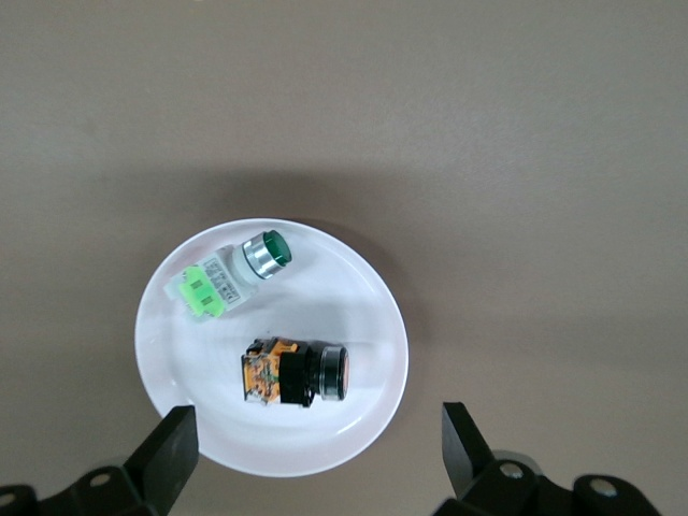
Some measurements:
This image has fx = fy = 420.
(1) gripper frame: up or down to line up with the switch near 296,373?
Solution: down
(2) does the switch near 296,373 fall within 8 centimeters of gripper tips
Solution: nope
